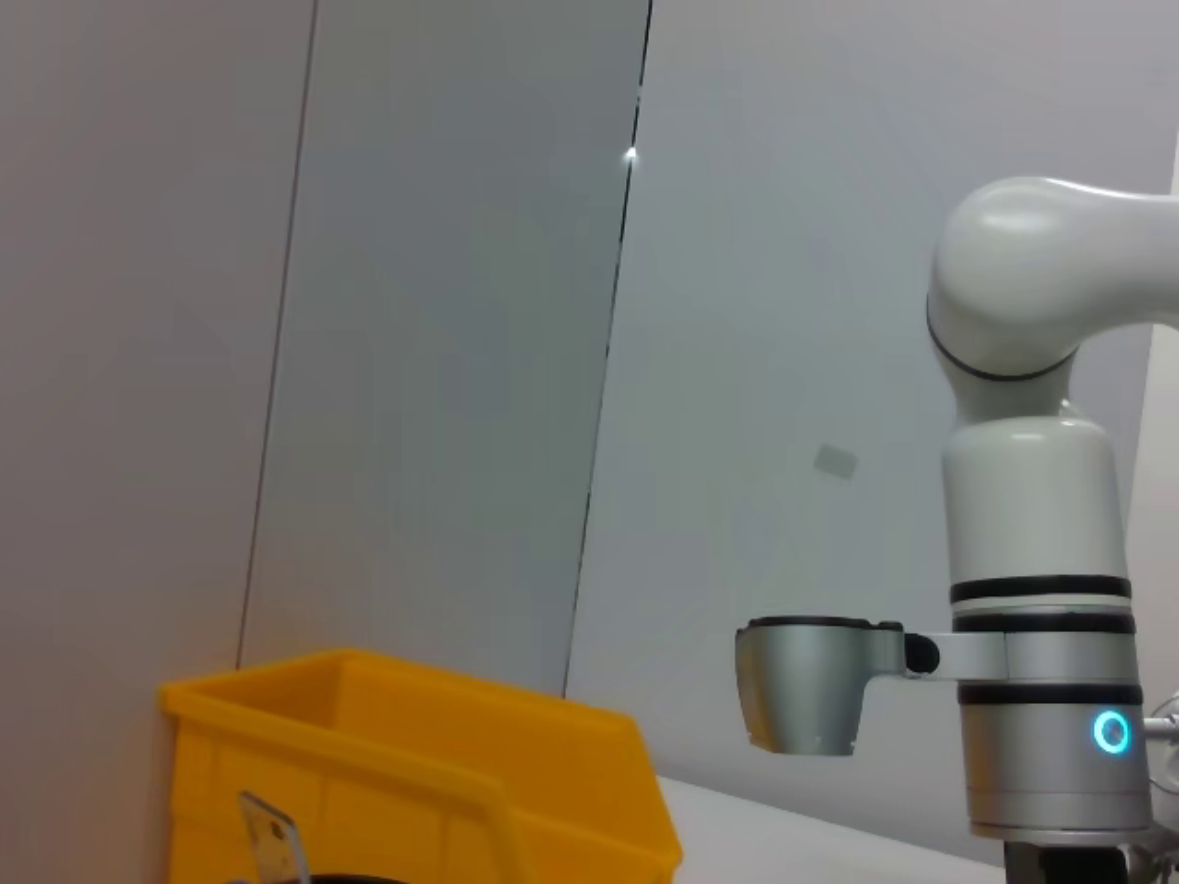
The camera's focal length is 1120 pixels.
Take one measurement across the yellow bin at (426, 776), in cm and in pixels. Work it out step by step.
Actual size ≈ 22.7 cm
Edges: (174, 767), (651, 767)
Apparent size = 651 − 174 = 477 px
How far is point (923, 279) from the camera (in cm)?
84.8
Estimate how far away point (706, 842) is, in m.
0.759
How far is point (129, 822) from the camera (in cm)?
51.9
